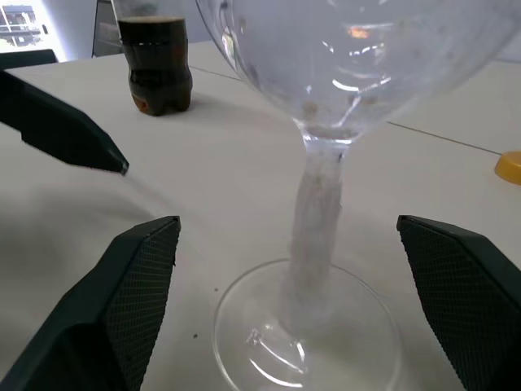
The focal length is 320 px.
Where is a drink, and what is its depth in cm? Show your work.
Pixel: (159, 63)
Edges: (129, 68), (187, 60)
Apparent size = sqrt((187 - 129)^2 + (68 - 60)^2) = 59 px
Actual size ≈ 5.6 cm
Depth = focal length * actual size / apparent size = 320 * 5.6 / 59 = 30.4 cm
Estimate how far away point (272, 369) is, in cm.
11.3
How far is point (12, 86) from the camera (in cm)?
14.4
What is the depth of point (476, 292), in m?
0.066
